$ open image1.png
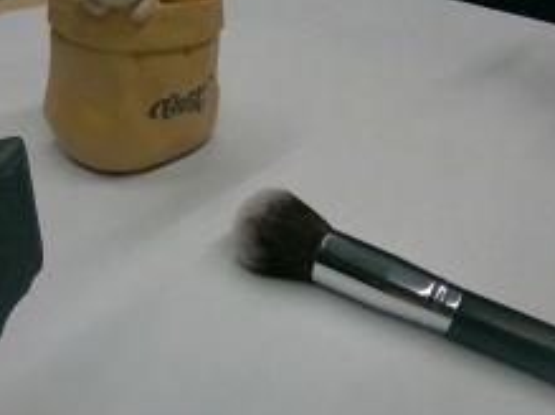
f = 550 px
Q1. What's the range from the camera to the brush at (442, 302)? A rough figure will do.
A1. Approximately 19 cm

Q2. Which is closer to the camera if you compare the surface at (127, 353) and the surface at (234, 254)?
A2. The surface at (127, 353)

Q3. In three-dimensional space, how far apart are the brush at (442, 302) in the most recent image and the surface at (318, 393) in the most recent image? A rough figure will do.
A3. Approximately 5 cm

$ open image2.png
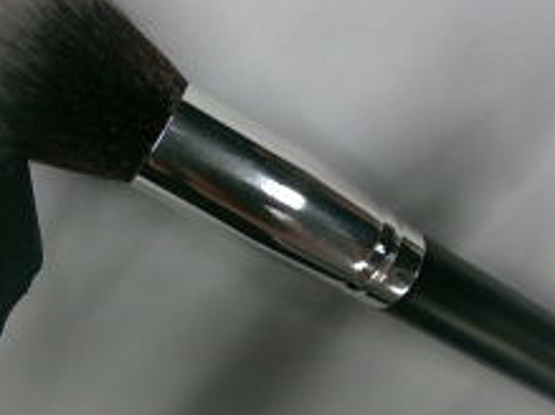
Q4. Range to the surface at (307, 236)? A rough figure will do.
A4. Approximately 9 cm

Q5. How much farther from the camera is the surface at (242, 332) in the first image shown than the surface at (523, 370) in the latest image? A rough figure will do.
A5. 7 cm

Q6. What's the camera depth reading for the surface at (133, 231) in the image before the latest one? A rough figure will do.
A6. Approximately 22 cm

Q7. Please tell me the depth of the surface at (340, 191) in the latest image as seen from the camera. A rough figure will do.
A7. Approximately 9 cm

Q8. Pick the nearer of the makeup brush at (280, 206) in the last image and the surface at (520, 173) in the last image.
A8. The makeup brush at (280, 206) in the last image

